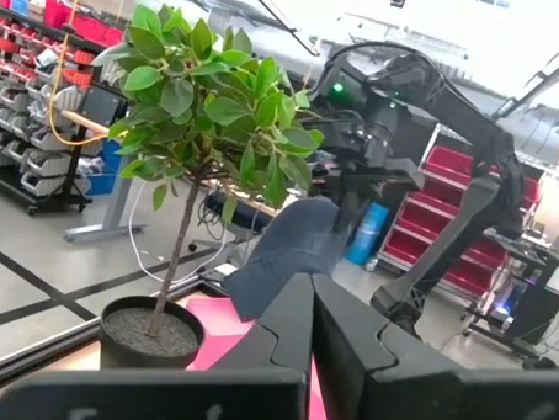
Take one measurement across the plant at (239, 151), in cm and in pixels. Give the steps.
True span ~ 22.3 cm
Edge pixels: (122, 175), (321, 136)
Apparent span = sqrt((321 - 122)**2 + (175 - 136)**2) = 203 px
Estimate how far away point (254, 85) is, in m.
0.350
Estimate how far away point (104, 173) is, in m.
3.709
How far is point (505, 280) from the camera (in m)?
4.066
